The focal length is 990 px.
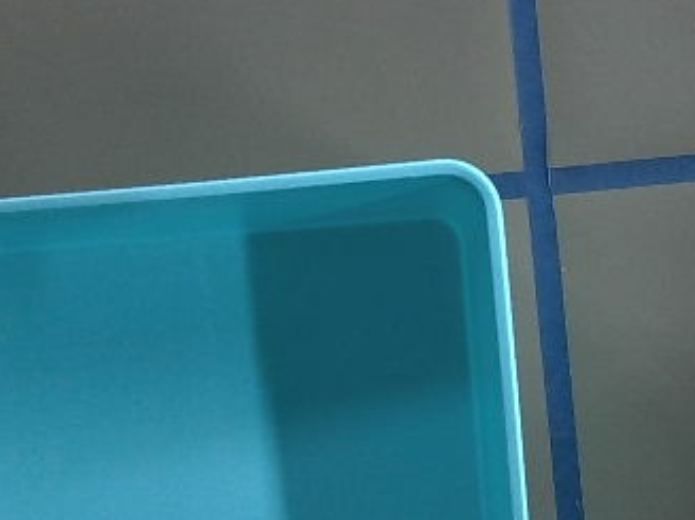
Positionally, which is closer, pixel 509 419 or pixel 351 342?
pixel 509 419

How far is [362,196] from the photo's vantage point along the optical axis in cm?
29.4

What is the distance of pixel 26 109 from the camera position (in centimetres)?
37.7

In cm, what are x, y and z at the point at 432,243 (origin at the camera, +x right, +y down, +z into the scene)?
(3.1, -0.6, 36.0)

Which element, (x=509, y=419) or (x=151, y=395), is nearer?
(x=509, y=419)

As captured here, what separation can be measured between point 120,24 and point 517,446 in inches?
8.52

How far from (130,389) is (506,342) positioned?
164 millimetres

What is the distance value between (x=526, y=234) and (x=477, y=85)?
0.057 m

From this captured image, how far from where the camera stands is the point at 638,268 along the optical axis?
0.354m

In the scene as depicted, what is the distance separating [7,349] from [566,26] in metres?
0.236

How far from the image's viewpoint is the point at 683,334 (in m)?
0.352

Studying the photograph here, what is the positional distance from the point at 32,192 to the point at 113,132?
0.120 ft

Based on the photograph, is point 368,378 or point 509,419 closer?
point 509,419

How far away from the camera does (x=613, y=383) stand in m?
0.355

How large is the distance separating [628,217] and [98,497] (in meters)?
0.219

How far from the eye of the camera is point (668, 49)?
352 millimetres

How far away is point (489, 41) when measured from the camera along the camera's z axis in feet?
1.178

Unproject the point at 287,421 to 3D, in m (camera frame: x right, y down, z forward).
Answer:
(-0.021, 0.059, 0.366)

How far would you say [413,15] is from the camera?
14.25 inches

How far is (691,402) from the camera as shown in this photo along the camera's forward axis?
352mm

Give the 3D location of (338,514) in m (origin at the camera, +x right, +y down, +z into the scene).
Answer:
(-0.003, 0.094, 0.364)
